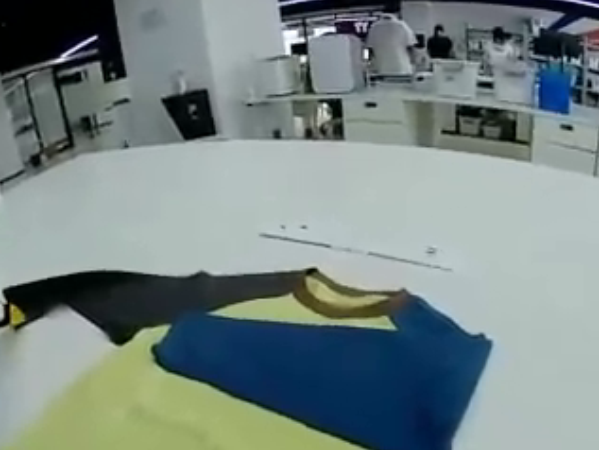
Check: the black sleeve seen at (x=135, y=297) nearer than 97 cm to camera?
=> Yes
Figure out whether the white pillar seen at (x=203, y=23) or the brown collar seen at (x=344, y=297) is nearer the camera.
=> The brown collar
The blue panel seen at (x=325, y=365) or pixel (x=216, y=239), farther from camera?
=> Pixel (x=216, y=239)
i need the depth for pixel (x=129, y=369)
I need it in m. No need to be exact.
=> 0.35 m
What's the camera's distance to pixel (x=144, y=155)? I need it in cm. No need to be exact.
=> 142 cm
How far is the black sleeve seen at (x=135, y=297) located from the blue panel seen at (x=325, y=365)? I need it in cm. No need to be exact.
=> 28 cm
